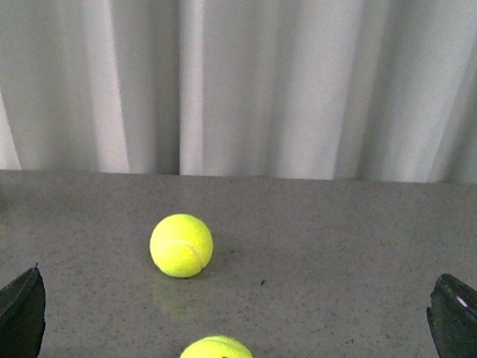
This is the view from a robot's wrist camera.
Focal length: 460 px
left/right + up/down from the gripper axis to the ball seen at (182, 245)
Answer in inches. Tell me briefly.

Shift 0.7 in to the left and 8.8 in down.

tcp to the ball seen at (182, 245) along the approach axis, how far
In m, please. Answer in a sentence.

Along the tool axis, the ball seen at (182, 245) sits beyond the tool tip by 0.300 m.

